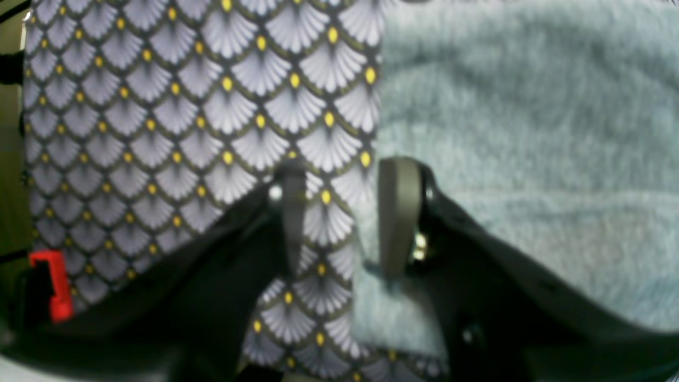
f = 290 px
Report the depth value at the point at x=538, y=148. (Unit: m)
0.11
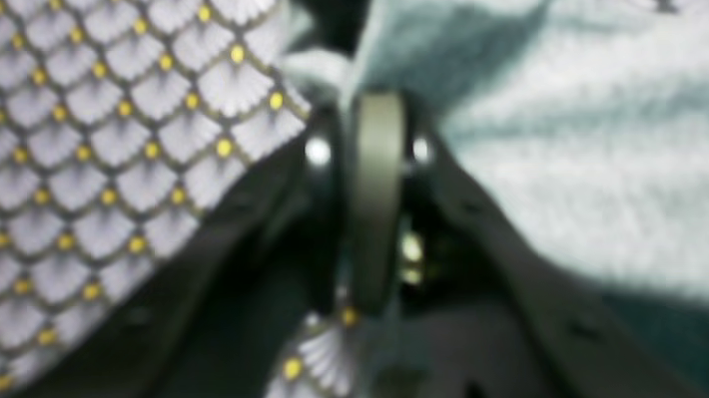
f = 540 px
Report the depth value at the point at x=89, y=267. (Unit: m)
0.23
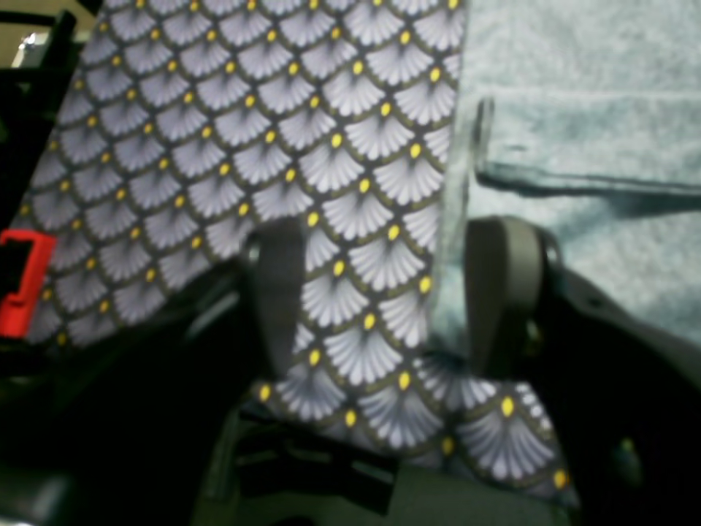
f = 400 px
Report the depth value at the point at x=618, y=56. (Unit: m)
0.16
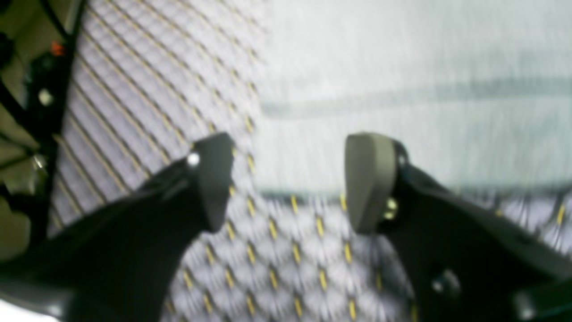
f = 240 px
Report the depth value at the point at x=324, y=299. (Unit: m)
0.17
